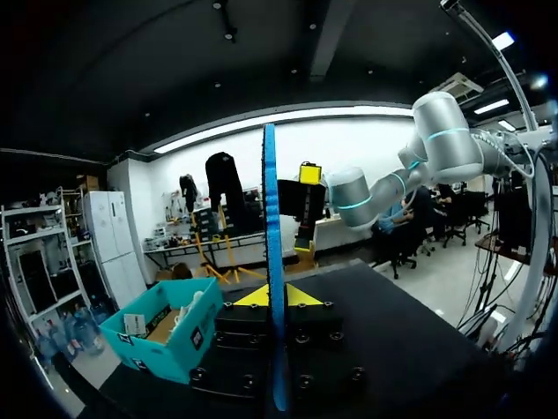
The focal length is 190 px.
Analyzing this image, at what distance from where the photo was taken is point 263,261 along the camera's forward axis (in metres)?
3.293

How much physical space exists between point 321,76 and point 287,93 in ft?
2.158

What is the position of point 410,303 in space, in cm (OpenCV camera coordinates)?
(42.7, 30.2, 43.4)

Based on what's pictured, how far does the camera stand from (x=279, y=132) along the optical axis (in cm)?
312.6

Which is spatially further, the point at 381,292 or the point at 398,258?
the point at 398,258

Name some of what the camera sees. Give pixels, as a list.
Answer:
- insole (273,264)

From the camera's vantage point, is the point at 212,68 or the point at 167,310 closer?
the point at 167,310

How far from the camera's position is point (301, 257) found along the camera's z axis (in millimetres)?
2677

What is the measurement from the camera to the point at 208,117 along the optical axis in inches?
109.31

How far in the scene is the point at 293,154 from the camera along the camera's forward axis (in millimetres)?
3139

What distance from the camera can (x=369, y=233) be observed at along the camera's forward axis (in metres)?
3.350

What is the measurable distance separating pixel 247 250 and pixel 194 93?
9.892 ft

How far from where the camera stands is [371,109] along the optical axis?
2.727 meters

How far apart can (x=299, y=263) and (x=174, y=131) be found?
10.367 feet

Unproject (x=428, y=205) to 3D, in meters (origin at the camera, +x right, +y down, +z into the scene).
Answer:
(2.130, -0.067, 2.019)

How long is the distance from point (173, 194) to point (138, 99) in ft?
6.475

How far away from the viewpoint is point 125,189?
8.396 ft

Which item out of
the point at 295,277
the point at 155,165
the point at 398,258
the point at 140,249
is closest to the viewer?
the point at 295,277
